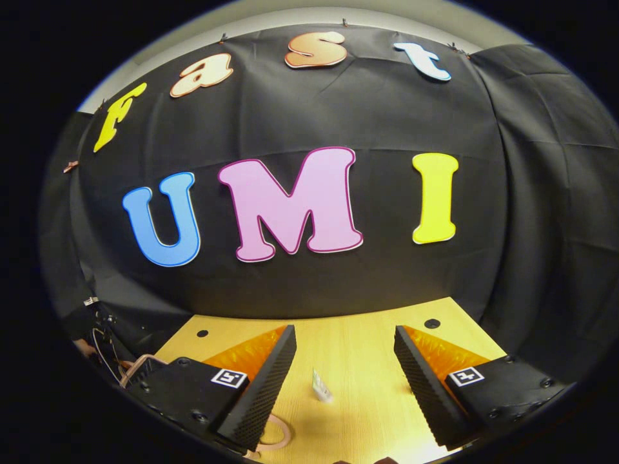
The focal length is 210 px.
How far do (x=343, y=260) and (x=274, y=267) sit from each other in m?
0.21

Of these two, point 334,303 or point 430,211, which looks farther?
point 334,303

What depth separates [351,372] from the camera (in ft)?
1.37

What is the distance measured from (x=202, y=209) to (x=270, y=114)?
35.6 centimetres

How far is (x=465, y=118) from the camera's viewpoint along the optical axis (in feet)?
1.48

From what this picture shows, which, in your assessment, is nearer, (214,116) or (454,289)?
(214,116)

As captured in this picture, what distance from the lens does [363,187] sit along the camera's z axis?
52.4cm

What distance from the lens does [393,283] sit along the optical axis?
606 millimetres

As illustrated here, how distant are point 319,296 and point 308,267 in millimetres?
127

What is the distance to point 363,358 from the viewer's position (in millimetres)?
464

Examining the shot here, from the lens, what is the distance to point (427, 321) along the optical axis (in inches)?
21.50

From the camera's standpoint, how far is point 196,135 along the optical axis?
1.604ft

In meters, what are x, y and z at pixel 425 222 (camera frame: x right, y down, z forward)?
(0.342, -0.036, 0.543)

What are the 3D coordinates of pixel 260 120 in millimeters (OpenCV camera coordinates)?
(-148, -346, 480)

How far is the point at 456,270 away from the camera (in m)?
0.59

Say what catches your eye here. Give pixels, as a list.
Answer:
- small white skin care tube (321, 386)

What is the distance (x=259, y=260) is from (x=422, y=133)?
25.52 inches
